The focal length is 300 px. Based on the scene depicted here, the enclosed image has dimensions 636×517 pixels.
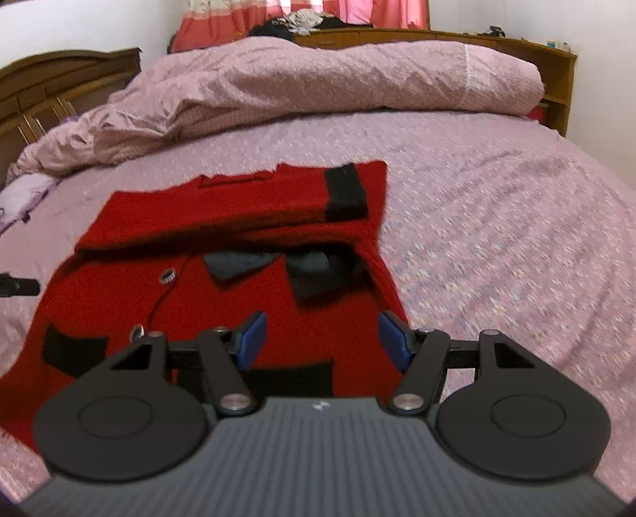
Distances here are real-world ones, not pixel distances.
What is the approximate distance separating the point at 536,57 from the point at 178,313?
230.8 centimetres

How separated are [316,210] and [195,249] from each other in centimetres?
13.5

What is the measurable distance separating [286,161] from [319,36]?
80.43 inches

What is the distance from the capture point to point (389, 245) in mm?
283

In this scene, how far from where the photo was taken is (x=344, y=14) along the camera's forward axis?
79.85 inches

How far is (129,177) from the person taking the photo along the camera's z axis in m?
0.574

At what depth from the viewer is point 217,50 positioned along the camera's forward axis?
1.147 metres

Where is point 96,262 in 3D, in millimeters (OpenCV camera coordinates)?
(-290, 22, 297)

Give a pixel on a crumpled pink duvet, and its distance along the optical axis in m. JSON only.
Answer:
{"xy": [318, 80], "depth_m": 0.626}

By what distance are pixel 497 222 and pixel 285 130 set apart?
50.4cm

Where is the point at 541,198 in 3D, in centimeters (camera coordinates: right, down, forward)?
(29.2, -6.4, 31.3)

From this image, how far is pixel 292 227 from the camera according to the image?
278mm

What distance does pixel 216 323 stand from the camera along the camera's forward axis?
0.221 metres

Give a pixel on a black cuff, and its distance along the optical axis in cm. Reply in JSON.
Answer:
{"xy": [344, 193], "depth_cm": 29.9}

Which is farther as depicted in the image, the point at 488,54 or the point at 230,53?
the point at 230,53

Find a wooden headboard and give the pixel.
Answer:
(561,75)

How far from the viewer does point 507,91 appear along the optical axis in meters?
0.602

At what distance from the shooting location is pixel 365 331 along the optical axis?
7.98 inches

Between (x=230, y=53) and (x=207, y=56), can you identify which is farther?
(x=207, y=56)

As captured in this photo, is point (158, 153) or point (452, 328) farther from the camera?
point (158, 153)
